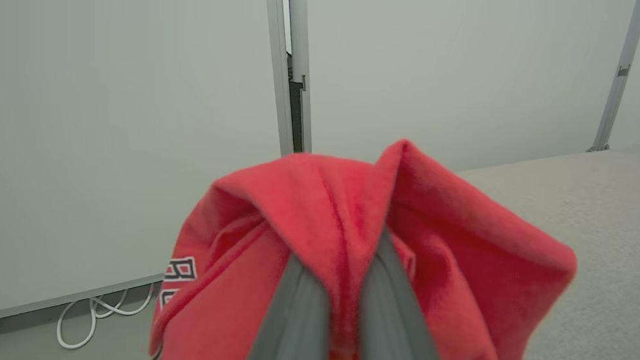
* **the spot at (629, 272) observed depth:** 28.4 cm
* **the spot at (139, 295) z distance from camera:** 82.2 cm
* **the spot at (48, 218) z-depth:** 64.9 cm
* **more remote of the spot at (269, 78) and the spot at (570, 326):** the spot at (269, 78)
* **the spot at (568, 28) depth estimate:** 78.8 cm
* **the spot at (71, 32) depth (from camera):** 54.0 cm
